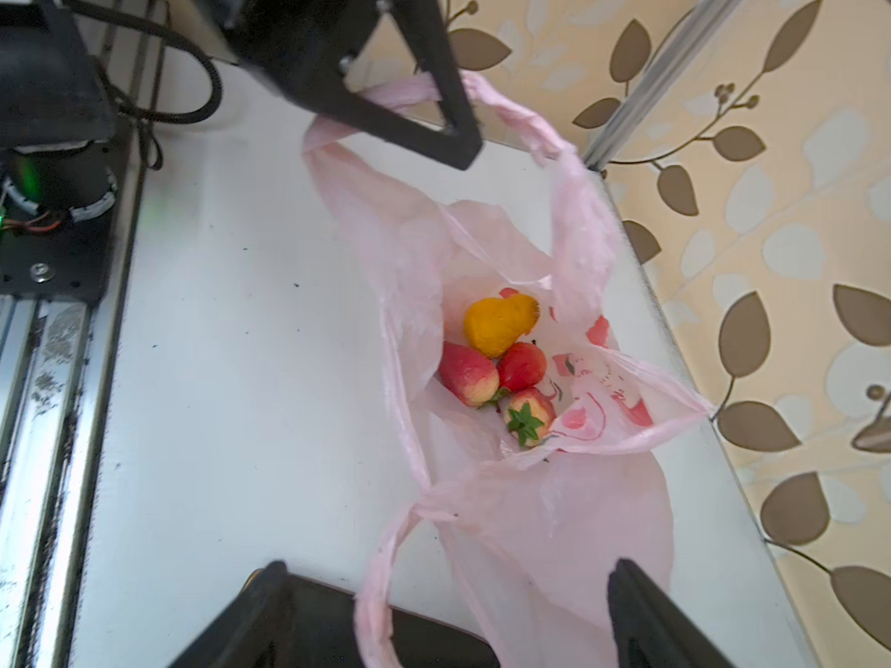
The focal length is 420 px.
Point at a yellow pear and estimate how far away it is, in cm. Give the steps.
Position in the image: (498, 324)
Opposite edges: (482, 299), (517, 340)
Apparent size = √((517 − 482)² + (340 − 299)²) = 54 px
Physical size ≈ 5.7 cm
Distance = focal length × physical size / apparent size = 420 × 5.7 / 54 = 44.3 cm
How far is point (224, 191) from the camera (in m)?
0.44
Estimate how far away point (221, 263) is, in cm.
40.3
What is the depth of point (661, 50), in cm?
70.8
